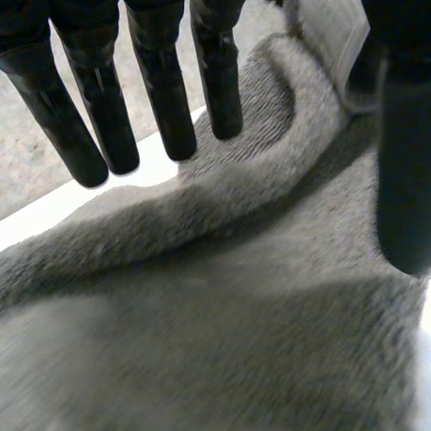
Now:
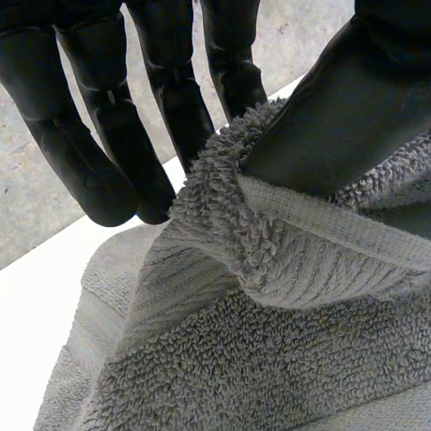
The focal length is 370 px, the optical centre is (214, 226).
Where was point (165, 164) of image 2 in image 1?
out of view
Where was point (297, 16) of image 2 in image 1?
[135, 78]
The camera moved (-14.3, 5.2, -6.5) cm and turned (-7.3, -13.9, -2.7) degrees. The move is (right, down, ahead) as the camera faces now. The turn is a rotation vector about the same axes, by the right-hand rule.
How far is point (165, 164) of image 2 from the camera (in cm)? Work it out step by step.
Same point in image 1: out of view, so can't triangulate
Depth ≈ 67.7 cm
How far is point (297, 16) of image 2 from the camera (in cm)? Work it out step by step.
Same point in image 1: (135, 78)
Lens distortion: small
Corrected for the turn = (135, 78) rotated by (7.3, 13.9, 2.7) degrees = (232, 22)
Shift in x = 232 - 297 = -65 px
Pixels from centre = 232 - 214 = 18 px
Depth = (focal length × move right - pixels from centre × move ahead) / shift = (370 × (-14.3) - 18 × (-6.5)) / (-65) = (-5291 - (-117)) / (-65) = -5174 / (-65) = 79.6 cm
